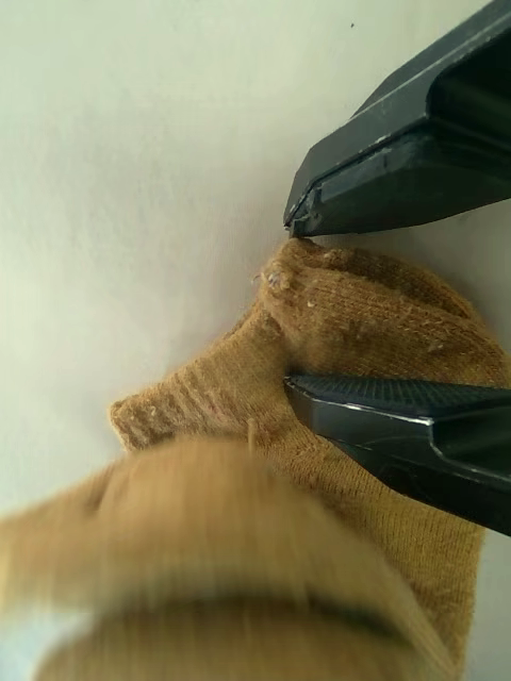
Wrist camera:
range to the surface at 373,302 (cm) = 8.4
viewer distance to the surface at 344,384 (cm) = 8.0
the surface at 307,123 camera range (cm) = 9.8
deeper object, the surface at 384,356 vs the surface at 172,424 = surface at 172,424
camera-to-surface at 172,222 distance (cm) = 12.2
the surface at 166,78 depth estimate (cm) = 11.4
